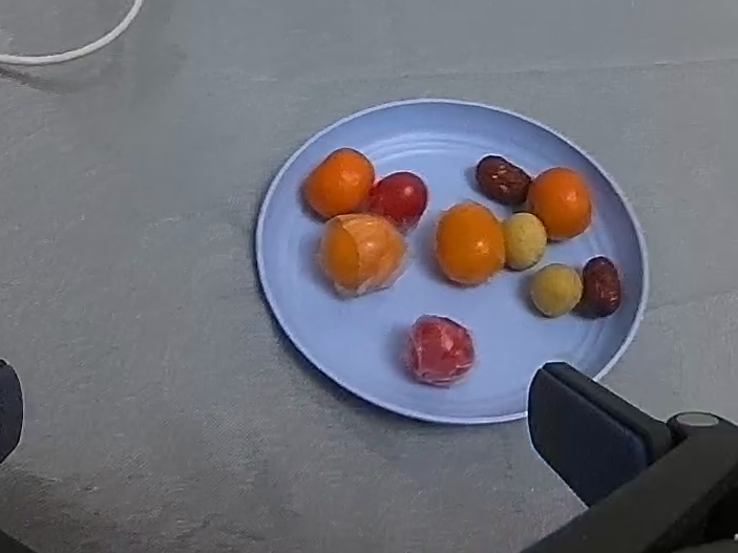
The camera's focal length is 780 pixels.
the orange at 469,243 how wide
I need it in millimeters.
35

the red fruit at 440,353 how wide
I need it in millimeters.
31

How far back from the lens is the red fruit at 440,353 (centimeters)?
33.3

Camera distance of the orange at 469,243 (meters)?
0.369

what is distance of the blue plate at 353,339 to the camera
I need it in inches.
14.3

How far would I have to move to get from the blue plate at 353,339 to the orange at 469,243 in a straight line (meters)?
0.072

